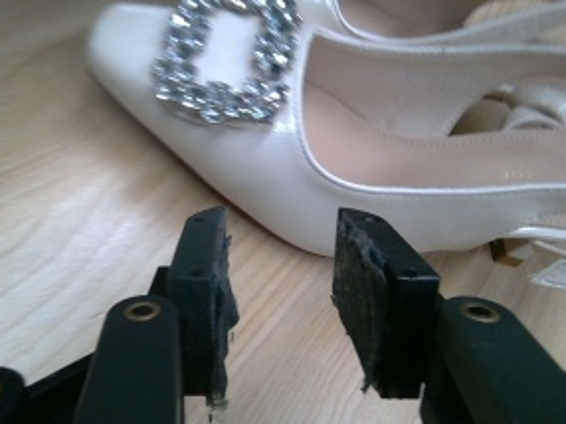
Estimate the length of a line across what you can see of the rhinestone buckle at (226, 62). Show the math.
True size ≈ 4.3 cm
Edge pixels: (155, 62), (291, 62)
Apparent size = 291 − 155 = 136 px
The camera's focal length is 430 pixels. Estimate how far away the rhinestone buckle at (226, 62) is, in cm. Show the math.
Distance from the camera = focal length × true size / apparent size = 430 × 4.3 / 136 = 13.6 cm
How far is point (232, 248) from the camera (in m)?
0.16
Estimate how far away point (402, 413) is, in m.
0.16
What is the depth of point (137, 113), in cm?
14.7
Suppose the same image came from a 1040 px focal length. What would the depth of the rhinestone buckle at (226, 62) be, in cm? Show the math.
Distance from the camera = focal length × true size / apparent size = 1040 × 4.3 / 136 = 32.9 cm
